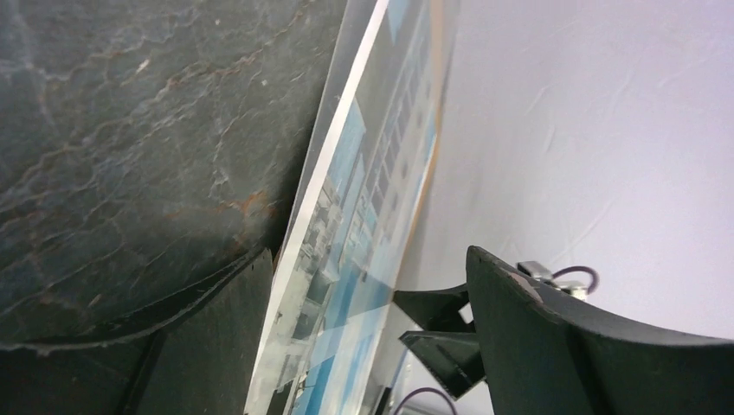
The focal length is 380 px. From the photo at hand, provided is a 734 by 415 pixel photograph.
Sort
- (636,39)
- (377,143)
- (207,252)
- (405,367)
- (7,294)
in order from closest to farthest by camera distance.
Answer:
(7,294) → (207,252) → (377,143) → (636,39) → (405,367)

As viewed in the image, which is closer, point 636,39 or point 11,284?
point 11,284

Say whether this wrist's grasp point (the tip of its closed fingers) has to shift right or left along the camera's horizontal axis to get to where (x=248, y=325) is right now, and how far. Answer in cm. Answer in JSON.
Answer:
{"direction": "left", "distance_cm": 3.7}

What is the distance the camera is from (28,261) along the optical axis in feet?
0.246

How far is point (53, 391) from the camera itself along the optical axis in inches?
1.97

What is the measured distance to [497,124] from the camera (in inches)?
23.01

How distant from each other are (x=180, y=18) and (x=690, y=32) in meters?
0.620

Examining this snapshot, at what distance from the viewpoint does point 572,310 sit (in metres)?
0.083

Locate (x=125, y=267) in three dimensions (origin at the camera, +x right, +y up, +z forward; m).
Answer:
(-0.064, -0.015, 0.096)

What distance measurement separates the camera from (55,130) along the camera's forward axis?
0.245 feet

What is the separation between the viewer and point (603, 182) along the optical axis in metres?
0.567

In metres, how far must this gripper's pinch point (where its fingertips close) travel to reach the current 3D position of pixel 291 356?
0.079

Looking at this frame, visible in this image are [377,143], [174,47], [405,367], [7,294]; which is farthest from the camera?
[405,367]

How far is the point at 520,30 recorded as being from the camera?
533mm

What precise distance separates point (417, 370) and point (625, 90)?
640 mm

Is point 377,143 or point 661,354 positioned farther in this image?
point 377,143

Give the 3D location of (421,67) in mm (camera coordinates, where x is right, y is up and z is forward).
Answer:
(47, 135, 357)

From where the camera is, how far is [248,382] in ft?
0.386

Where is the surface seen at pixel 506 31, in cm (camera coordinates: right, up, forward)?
(19.4, 25.7, 53.8)

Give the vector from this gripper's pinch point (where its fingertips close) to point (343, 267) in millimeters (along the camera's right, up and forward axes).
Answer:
(-18, -20, 96)

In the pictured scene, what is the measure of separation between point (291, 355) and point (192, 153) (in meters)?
0.120

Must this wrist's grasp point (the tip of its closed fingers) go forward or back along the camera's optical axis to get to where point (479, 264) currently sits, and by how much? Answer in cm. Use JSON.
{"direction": "back", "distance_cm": 2.1}

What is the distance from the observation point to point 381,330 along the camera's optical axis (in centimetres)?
42.7

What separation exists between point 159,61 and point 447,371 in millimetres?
361

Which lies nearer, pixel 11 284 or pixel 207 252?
pixel 11 284

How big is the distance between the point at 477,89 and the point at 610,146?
21.3 cm

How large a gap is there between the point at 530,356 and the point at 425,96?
347 mm
